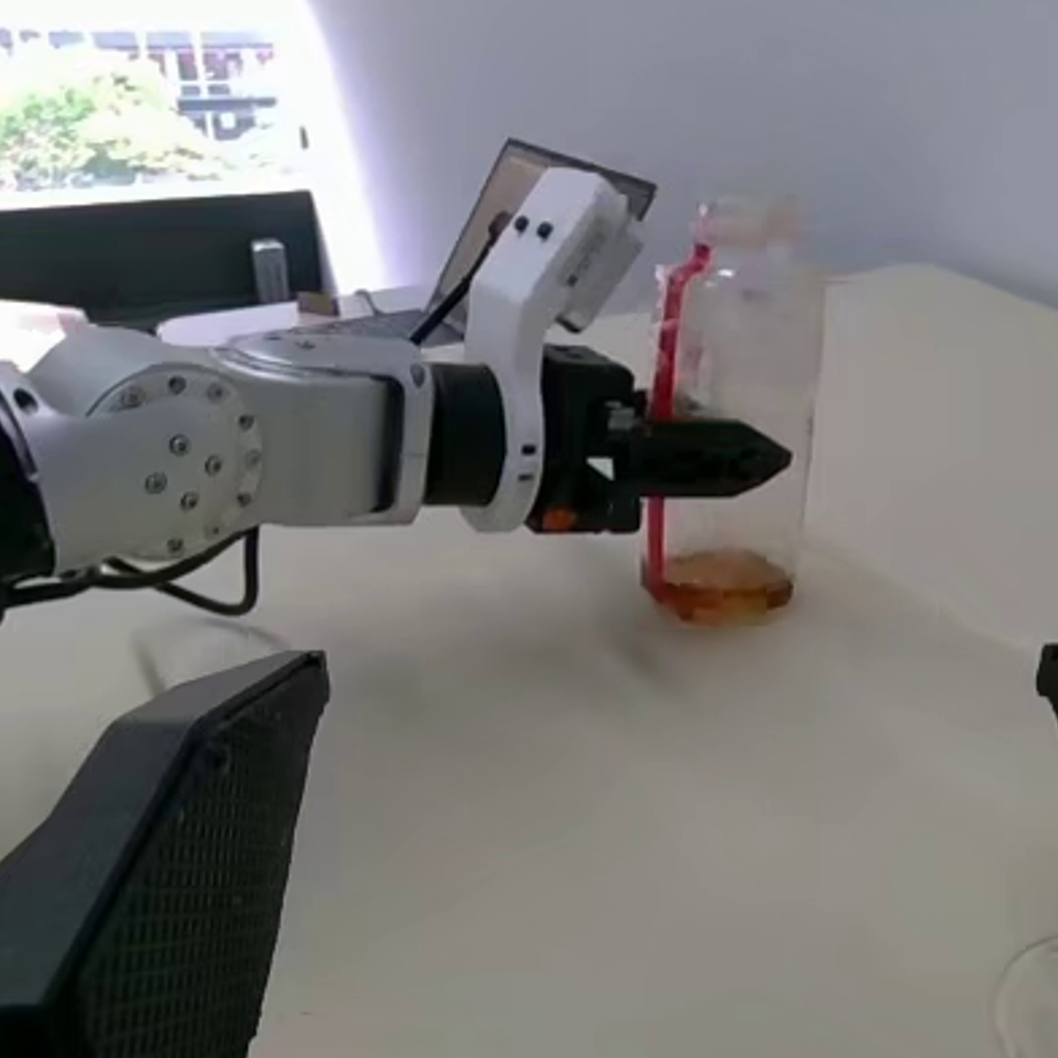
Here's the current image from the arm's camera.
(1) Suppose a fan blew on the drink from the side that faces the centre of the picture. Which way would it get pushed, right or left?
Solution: right
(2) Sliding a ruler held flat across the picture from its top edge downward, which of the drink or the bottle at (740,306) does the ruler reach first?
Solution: the bottle
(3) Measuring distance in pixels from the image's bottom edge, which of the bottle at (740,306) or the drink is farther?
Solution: the bottle
